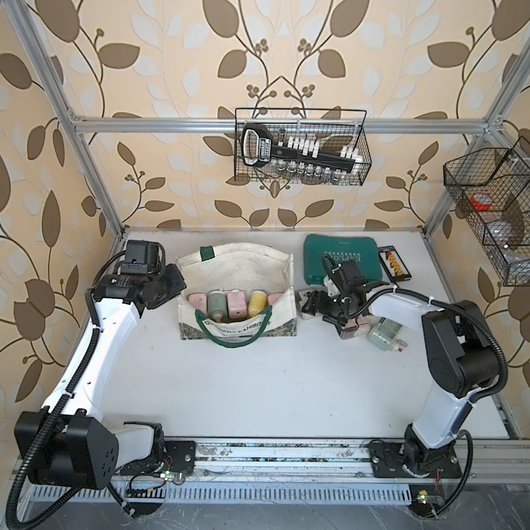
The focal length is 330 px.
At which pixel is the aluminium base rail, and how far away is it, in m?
(232, 459), 0.763 m
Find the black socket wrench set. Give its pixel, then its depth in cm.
(286, 156), 86.5 cm
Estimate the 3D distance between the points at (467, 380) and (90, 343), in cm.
55.3
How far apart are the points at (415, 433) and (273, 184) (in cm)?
79.9
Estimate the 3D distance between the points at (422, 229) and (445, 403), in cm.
84.3
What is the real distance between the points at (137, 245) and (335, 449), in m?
0.647
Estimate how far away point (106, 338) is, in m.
0.472
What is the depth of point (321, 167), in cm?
87.8
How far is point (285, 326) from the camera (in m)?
0.893
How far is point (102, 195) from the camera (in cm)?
112.2
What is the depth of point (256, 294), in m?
0.949
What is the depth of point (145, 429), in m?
0.636
